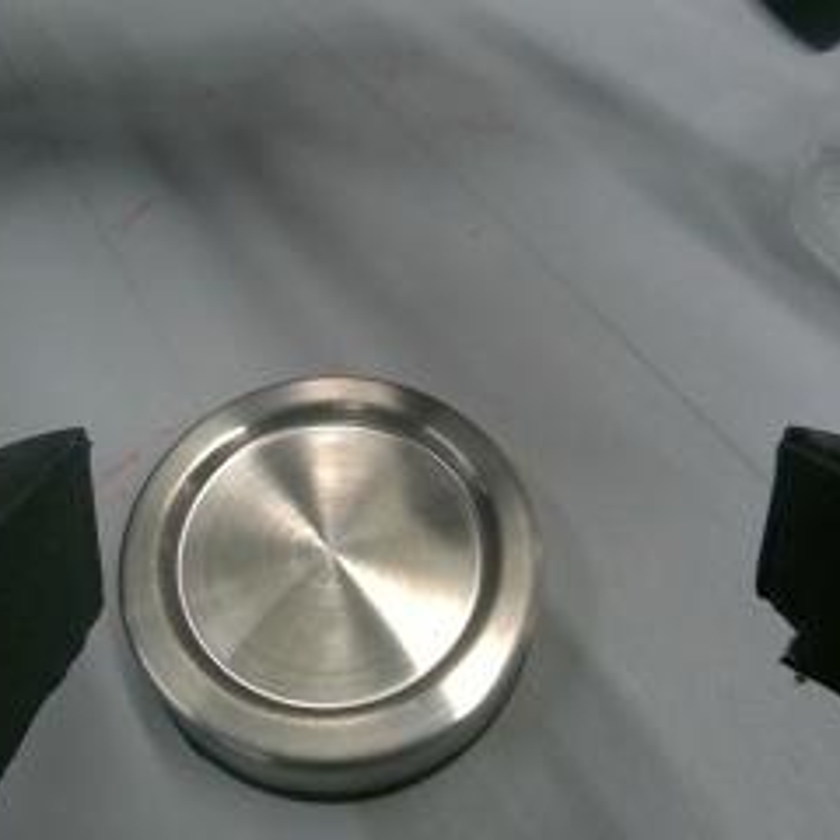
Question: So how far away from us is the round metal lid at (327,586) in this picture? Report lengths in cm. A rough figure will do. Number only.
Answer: 13

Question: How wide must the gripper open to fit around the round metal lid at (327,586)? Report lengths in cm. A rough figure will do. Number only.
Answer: 7

